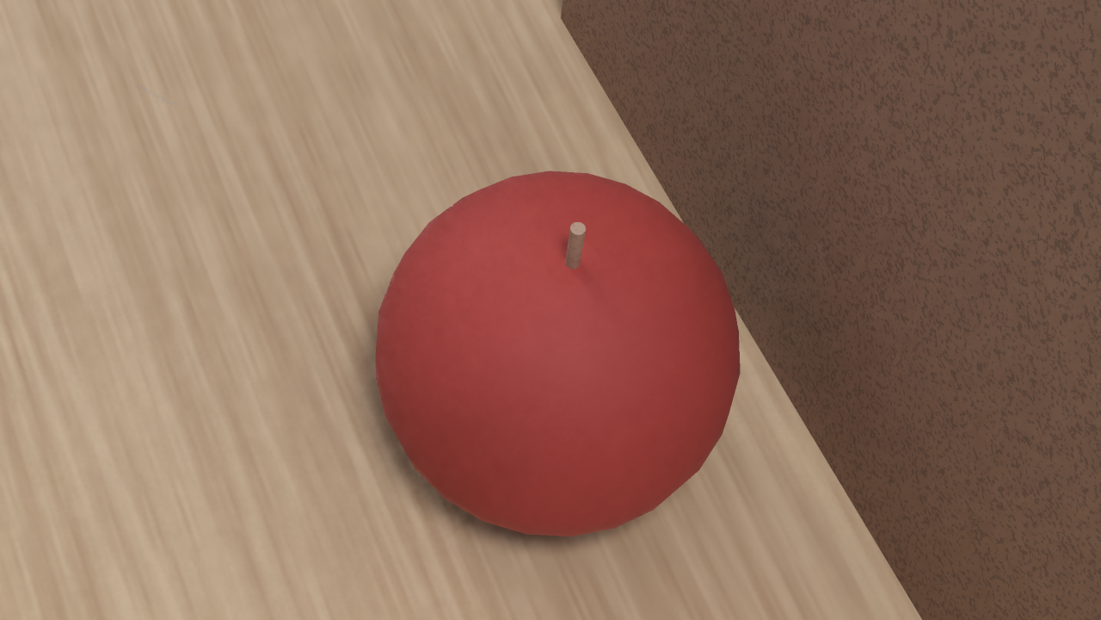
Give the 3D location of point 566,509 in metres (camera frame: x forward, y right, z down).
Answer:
(0.337, 0.003, 0.033)

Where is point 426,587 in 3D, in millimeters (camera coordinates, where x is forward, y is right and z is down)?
(363, -22, 50)

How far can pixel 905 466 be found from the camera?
0.352 metres

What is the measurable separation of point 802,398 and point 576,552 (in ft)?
0.175

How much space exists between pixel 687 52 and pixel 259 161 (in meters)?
0.092

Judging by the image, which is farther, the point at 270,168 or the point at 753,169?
the point at 270,168

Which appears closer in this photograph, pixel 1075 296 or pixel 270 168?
pixel 1075 296

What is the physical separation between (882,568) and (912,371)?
0.170 feet

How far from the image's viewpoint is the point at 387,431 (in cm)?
37.9

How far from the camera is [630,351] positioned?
1.074ft

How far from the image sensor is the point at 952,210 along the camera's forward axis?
0.306 meters

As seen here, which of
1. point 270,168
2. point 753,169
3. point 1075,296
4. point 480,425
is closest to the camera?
point 1075,296

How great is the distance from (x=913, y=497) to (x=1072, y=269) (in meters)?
0.083

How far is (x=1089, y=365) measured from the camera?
28.5 centimetres

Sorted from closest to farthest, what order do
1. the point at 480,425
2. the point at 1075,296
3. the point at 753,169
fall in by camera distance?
the point at 1075,296 → the point at 480,425 → the point at 753,169

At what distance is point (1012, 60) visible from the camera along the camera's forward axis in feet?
0.906

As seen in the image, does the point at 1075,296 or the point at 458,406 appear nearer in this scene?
the point at 1075,296

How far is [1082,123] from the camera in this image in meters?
0.266

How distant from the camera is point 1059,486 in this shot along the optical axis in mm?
304

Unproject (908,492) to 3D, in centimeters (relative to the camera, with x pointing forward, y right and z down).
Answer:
(35.4, 6.3, 3.2)

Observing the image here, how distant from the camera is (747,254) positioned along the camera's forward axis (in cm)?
38.4

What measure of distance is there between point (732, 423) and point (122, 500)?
116 millimetres

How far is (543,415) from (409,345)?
2.7cm
